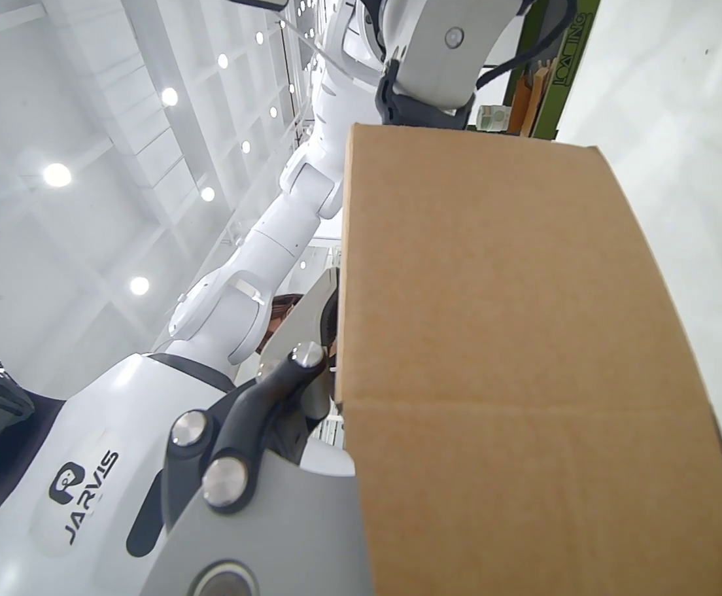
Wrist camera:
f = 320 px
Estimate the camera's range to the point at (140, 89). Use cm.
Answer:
approx. 319 cm
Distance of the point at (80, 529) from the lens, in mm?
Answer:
approx. 244 mm
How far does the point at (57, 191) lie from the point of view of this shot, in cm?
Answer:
approx. 289 cm
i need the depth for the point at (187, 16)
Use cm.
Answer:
approx. 331 cm
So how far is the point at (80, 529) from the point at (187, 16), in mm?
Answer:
approx. 5160 mm
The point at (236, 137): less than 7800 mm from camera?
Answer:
yes
